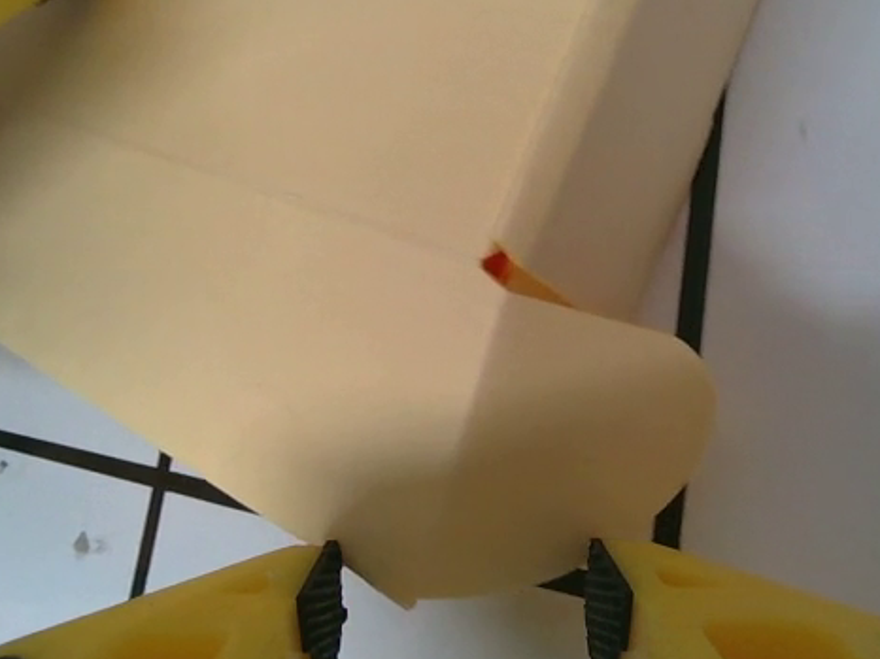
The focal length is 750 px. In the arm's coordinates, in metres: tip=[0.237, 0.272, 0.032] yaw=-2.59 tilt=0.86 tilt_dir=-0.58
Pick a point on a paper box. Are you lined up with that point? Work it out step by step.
Paper box: at (218, 184)
Going straight down, the gripper lands at: (463, 581)
Error right in the image ≈ -0.028 m
Error up in the image ≈ 0.054 m
Image right, in the arm's axes = (cos(yaw), sin(yaw)) = (cos(-2.59), sin(-2.59)) = (-0.852, -0.524)
Image up, in the arm's axes = (-sin(yaw), cos(yaw)) = (0.524, -0.852)
Move = error right × image right + error up × image up = -0.028 × (-0.852, -0.524) + 0.054 × (0.524, -0.852) = (0.052, -0.031) m
Goal = tip + move = (0.237, 0.272) + (0.052, -0.031) = (0.289, 0.241) m
Distance to move = √(0.052² + (-0.031)²) = 0.061 m
Lined up (within 0.02 m)? 0.061 ≥ 0.02, so no
